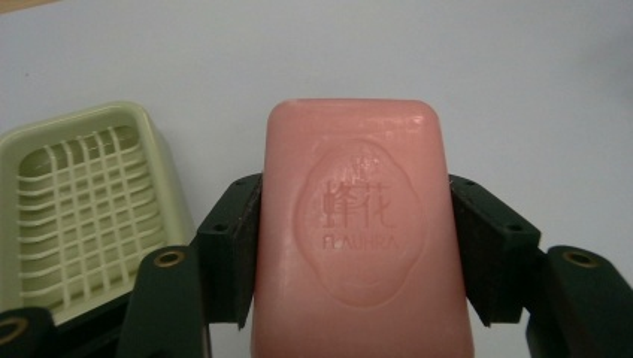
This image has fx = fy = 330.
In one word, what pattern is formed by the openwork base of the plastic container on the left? Grid
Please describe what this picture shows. A dark gripper holds a pink bar of soap embossed with lettering above a whitish surface, with an open plastic container to the left.
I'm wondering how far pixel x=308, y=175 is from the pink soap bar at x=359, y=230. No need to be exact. 2 centimetres.
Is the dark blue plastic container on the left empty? The plastic container on the left appears empty, but it is pale green rather than dark blue.
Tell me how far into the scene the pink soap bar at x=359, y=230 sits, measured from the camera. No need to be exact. 8 centimetres.
